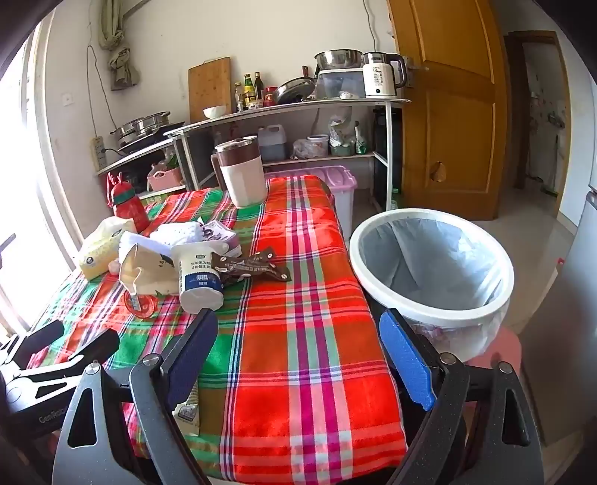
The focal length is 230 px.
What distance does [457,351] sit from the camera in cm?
19.2

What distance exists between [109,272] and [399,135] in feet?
4.449

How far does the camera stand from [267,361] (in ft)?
0.586

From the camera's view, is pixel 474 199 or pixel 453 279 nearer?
pixel 453 279

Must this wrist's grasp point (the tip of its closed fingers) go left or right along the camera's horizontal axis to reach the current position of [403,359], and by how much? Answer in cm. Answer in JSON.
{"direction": "right", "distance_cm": 4.4}

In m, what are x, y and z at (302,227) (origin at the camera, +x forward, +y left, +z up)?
(0.351, -0.008, 0.037)

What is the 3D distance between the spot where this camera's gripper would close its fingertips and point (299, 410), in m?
0.081

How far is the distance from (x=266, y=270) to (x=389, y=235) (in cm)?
22.2

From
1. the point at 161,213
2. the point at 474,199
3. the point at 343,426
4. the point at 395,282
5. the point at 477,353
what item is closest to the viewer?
the point at 343,426

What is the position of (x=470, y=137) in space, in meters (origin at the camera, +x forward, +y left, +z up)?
(0.912, -0.997, 0.652)

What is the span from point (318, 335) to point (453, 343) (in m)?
0.154

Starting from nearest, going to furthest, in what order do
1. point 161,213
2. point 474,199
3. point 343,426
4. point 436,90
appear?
1. point 343,426
2. point 161,213
3. point 436,90
4. point 474,199

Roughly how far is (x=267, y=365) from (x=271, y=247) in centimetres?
15.1

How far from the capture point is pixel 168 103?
1.169 meters

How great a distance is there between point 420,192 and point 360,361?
126.7cm

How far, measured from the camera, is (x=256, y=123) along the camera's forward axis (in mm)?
1223

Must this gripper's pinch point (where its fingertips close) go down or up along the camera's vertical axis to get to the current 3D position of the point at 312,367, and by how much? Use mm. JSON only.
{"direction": "down", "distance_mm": 58}

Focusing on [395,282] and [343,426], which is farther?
[395,282]

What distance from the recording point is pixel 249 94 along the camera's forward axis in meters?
1.132

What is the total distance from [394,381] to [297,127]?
1.431 meters

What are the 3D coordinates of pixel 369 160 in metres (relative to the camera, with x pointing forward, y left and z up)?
(1.332, -0.467, 0.580)

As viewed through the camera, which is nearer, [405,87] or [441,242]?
[441,242]

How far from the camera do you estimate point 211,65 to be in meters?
1.026

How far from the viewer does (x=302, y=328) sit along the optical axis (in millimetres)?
204

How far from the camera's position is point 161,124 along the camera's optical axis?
3.408 feet

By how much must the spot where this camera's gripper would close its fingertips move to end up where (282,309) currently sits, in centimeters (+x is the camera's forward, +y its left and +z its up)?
(9.6, 1.5, -2.2)

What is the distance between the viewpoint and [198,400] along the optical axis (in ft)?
0.485
